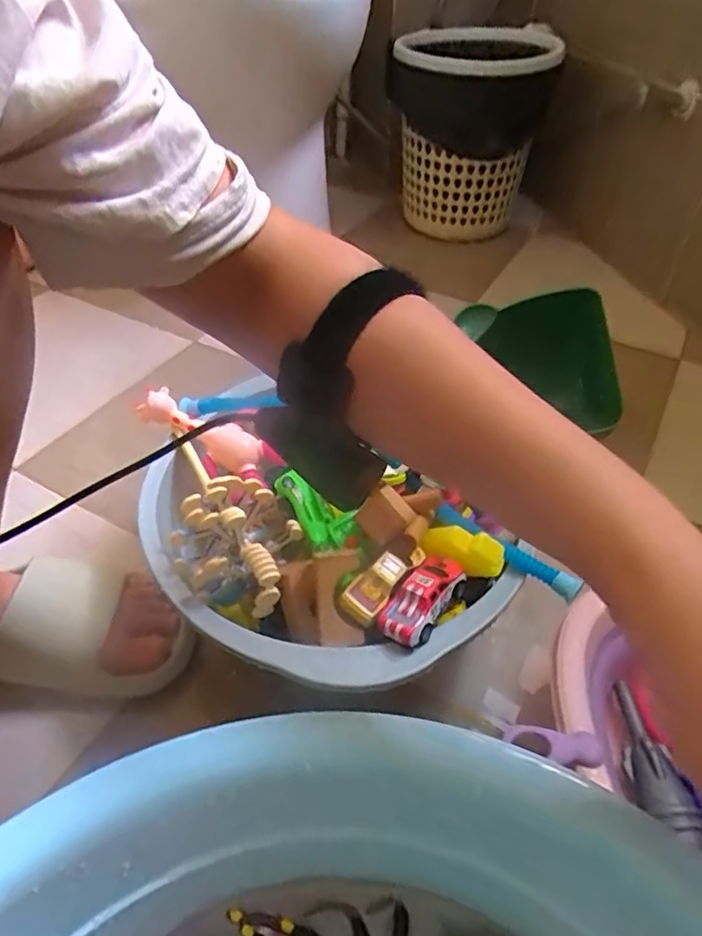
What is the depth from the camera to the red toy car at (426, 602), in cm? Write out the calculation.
Edges: (448, 560), (391, 642)
True span parallel to the image plane ≈ 6.6 cm
Span in pixels = √((448 − 391)² + (642 − 560)²) = 100 px
Focal length ≈ 590 px
Distance = focal length × true span / span in pixels = 590 × 6.6 / 100 = 38.9 cm
